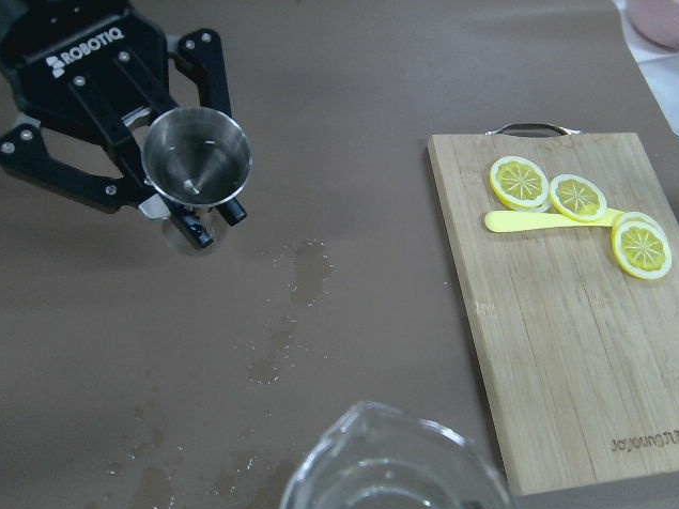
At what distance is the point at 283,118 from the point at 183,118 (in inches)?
11.11

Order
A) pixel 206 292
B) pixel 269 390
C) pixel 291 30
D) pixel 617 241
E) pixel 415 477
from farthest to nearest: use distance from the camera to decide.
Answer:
pixel 291 30 > pixel 617 241 > pixel 206 292 > pixel 269 390 > pixel 415 477

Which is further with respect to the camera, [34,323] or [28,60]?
[34,323]

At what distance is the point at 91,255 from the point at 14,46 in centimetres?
20.3

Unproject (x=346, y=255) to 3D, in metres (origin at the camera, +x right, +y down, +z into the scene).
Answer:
(0.007, 0.000, 0.441)

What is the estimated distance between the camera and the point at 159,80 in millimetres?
263

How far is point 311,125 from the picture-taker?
1.634 feet

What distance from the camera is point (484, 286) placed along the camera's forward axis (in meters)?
0.43

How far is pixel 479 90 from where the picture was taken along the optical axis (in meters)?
0.55

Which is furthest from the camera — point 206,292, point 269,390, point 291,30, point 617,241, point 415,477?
point 291,30

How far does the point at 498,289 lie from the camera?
429 millimetres

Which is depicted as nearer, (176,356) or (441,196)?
(176,356)

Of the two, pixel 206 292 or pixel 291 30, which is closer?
pixel 206 292

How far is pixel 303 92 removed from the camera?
1.690 ft

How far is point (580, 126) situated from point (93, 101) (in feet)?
1.64

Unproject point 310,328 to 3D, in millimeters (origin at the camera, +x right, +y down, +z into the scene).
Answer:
(-24, 61, 407)

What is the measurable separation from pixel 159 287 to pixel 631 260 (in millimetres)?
417

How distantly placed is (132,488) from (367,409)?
175mm

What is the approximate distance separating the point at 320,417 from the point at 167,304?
5.95 inches

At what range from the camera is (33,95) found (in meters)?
0.24

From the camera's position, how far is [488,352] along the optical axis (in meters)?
0.40

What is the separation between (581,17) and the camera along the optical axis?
0.64 metres

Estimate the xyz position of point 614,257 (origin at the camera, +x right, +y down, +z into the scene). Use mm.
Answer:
(256, 2, 460)
